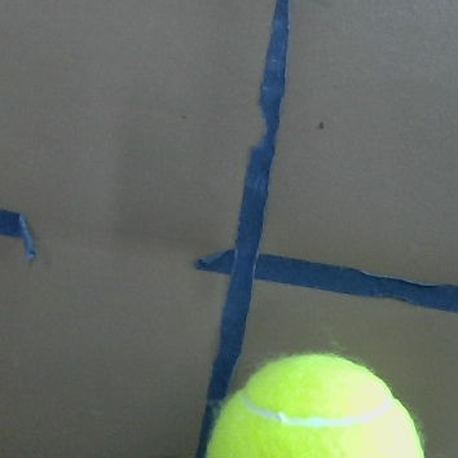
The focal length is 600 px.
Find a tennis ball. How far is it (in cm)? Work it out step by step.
Pixel: (308, 405)
Edges: (224, 405), (401, 405)
Span in pixels = 401 - 224 = 177 px
Real span: about 5.5 cm
Distance from the camera = focal length * real span / span in pixels = 600 * 5.5 / 177 = 18.6 cm
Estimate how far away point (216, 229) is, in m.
0.235
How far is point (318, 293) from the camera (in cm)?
23.0
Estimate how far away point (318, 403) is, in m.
0.174
